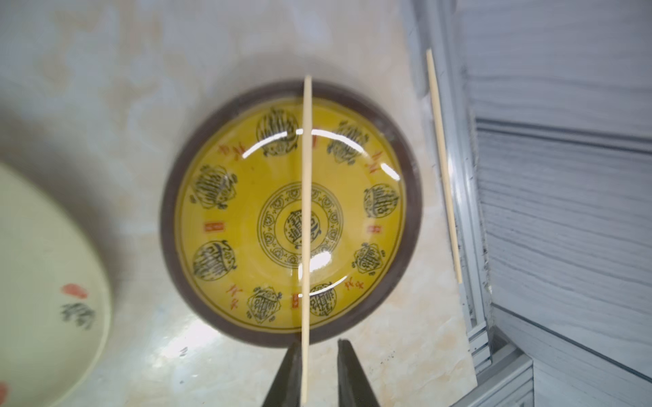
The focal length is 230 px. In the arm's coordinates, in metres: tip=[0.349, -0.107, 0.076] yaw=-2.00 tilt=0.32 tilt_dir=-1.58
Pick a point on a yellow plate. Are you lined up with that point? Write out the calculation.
Yellow plate: at (247, 225)
Where the gripper would land: (296, 267)
Gap right in the image ≈ -0.028 m
Gap up in the image ≈ 0.030 m
Image right, in the arm's axes = (cos(yaw), sin(yaw)) = (cos(-2.00), sin(-2.00)) = (-0.416, -0.909)
Image up, in the arm's axes = (-sin(yaw), cos(yaw)) = (0.909, -0.416)
Move = gap right × image right + gap up × image up = -0.028 × (-0.416, -0.909) + 0.030 × (0.909, -0.416) = (0.039, 0.013) m
New position = tip + move = (0.349, -0.107) + (0.039, 0.013) = (0.388, -0.094) m
Distance to move = √(0.039² + 0.013²) = 0.041 m
Lined up (within 0.02 m)? 0.041 ≥ 0.02, so no
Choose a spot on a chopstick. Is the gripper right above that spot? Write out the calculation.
Chopstick: at (306, 176)
Where the gripper would land: (296, 267)
Gap right in the image ≈ 0.006 m
Gap up in the image ≈ 0.056 m
Image right, in the arm's axes = (cos(yaw), sin(yaw)) = (cos(-2.00), sin(-2.00)) = (-0.416, -0.909)
Image up, in the arm's axes = (-sin(yaw), cos(yaw)) = (0.909, -0.416)
Move = gap right × image right + gap up × image up = 0.006 × (-0.416, -0.909) + 0.056 × (0.909, -0.416) = (0.048, -0.029) m
New position = tip + move = (0.349, -0.107) + (0.048, -0.029) = (0.397, -0.136) m
Distance to move = √(0.048² + (-0.029)²) = 0.056 m
Lined up (within 0.02 m)? 0.056 ≥ 0.02, so no
